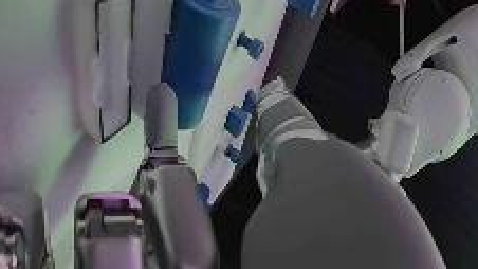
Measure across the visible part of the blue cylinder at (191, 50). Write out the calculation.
Real size ≈ 2.5 cm
Opposite edges: (166, 46), (222, 56)
Apparent size = √((222 − 166)² + (56 − 46)²) = 57 px
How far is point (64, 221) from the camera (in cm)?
13.6
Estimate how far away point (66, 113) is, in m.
0.108
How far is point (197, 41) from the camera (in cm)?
11.6
